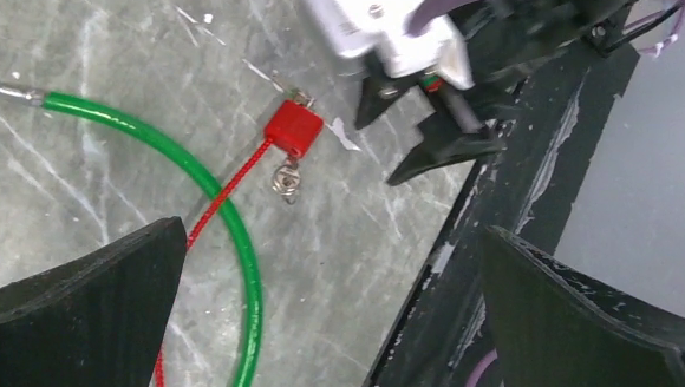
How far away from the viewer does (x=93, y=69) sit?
0.331 metres

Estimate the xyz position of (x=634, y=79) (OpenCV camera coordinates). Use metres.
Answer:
(0.335, -0.131, 0.570)

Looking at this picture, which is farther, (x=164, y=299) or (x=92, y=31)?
(x=92, y=31)

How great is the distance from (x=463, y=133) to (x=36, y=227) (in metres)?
0.261

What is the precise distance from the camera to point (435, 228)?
17.49 inches

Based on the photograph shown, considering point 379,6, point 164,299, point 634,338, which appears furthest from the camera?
point 379,6

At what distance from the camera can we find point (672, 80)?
60.4cm

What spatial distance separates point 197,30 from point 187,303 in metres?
0.192

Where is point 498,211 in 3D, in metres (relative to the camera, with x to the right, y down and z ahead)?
(0.146, 0.017, 0.476)

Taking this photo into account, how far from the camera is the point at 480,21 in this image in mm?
237

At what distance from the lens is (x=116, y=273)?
0.109 metres

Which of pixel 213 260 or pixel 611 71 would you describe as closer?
pixel 213 260

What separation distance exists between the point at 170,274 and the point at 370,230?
0.934 ft

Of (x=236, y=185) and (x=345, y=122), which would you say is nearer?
(x=236, y=185)

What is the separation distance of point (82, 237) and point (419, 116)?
27.7cm

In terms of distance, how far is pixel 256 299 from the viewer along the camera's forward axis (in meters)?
0.364

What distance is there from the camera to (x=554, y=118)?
513 millimetres

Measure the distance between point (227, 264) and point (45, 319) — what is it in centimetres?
28.4

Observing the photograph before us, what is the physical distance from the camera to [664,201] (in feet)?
1.924

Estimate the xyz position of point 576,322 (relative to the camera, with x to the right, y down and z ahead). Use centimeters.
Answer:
(3.9, 2.2, 8.5)

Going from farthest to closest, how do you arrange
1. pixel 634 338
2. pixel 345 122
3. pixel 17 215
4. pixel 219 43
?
pixel 345 122 > pixel 219 43 > pixel 17 215 > pixel 634 338

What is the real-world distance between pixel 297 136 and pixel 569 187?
0.306 m

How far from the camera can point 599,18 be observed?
0.766 ft
